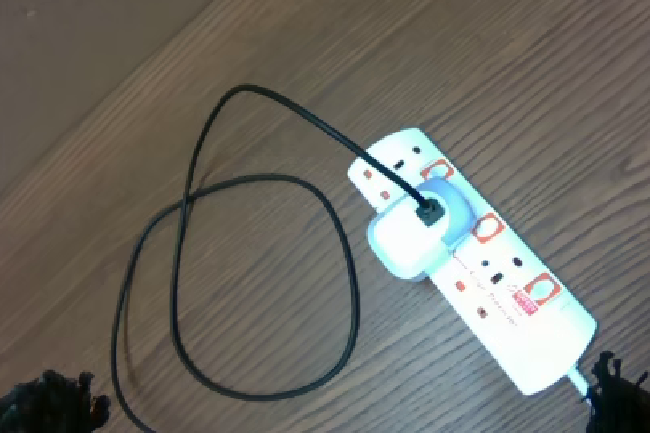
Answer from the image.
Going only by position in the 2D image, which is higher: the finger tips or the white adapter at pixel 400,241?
In the 2D image, the white adapter at pixel 400,241 appears higher than the finger tips.
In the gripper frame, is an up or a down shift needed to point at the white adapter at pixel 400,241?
To aim directly at the white adapter at pixel 400,241, the end effector must shift, in its own frame, down.
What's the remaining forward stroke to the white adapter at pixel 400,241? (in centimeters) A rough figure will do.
The white adapter at pixel 400,241 is 24 centimeters ahead.
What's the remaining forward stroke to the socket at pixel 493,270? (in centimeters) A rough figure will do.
The socket at pixel 493,270 is 23 centimeters ahead.
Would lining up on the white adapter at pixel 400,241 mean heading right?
yes
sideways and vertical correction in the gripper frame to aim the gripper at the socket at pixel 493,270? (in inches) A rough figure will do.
The sideways and vertical offset from the gripper's axis to the socket at pixel 493,270 is 4 inches to the right and 4 inches down.
